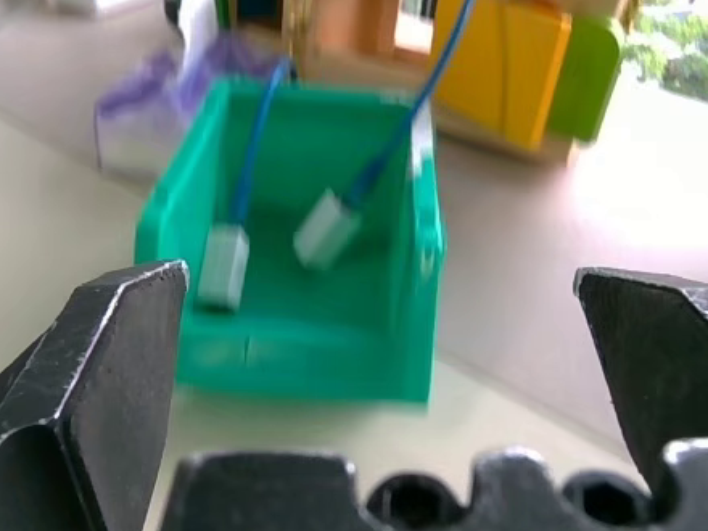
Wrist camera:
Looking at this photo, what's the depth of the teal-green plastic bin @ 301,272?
The camera sees the teal-green plastic bin @ 301,272 at a depth of 31.6 centimetres.

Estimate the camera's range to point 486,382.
The range from the camera to point 486,382 is 26.9 centimetres.

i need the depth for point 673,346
Along the camera's viewing axis, point 673,346 is 7.6 centimetres out.

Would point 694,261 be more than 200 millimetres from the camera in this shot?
yes

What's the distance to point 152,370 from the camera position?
Point 152,370 sits 8.3 centimetres from the camera.

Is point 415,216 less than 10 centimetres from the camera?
no

